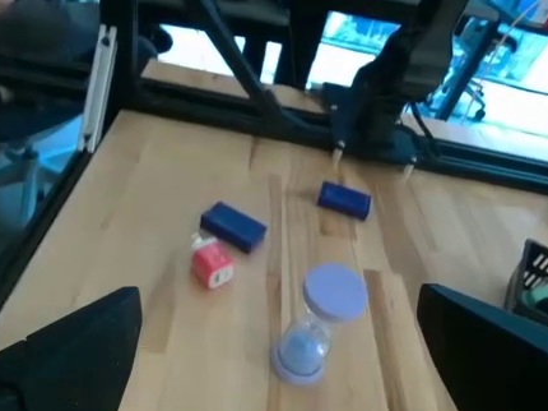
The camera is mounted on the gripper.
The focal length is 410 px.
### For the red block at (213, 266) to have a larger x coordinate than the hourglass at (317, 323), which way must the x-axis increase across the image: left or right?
Left.

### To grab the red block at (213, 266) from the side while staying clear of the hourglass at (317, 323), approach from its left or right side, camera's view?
Left.

